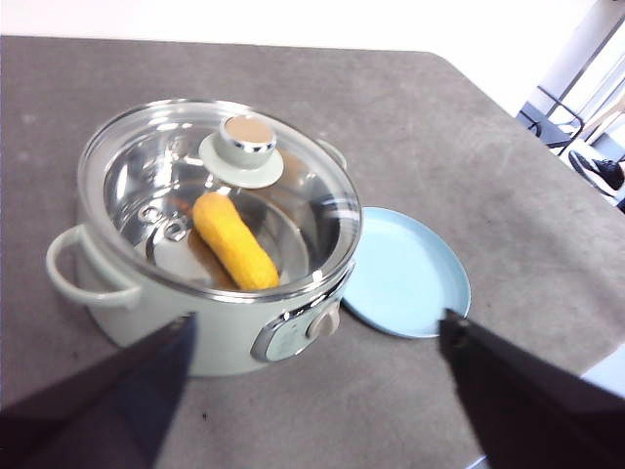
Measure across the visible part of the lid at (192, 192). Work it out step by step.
Real span: about 23.5 cm
Edge pixels: (79, 164), (359, 234)
Apparent span = sqrt((359 - 79)^2 + (234 - 164)^2) = 289 px
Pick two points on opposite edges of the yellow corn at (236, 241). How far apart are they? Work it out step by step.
Real span: about 4.0 cm
Edge pixels: (216, 256), (251, 232)
Apparent span = sqrt((251 - 216)^2 + (256 - 232)^2) = 42 px
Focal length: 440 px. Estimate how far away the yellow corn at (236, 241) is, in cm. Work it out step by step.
Depth = focal length * real span / apparent span = 440 * 4.0 / 42 = 41.9 cm
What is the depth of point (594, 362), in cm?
57.6
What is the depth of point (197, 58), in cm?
77.7
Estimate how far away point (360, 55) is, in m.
1.00
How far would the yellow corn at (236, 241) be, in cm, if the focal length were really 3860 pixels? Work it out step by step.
Depth = focal length * real span / apparent span = 3860 * 4.0 / 42 = 367.6 cm
